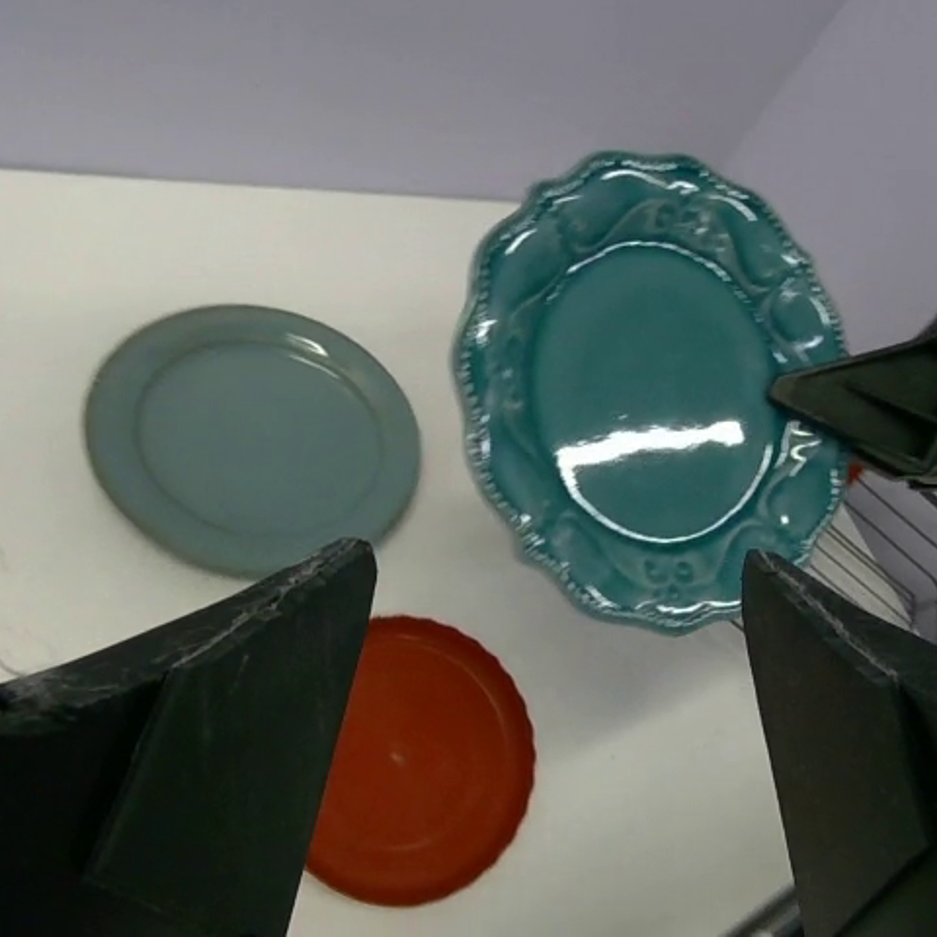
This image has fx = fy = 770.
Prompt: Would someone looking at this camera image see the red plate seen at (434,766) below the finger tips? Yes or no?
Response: Yes.

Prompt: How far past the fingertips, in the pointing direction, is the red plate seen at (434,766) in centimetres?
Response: I'd say 8.3 centimeters.

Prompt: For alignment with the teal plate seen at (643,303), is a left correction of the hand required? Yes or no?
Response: no

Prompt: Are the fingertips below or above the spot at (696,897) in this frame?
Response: In the frame, the fingertips are above the spot at (696,897).

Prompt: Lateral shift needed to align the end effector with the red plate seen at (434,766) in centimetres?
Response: For the red plate seen at (434,766): 9.0 centimeters left.

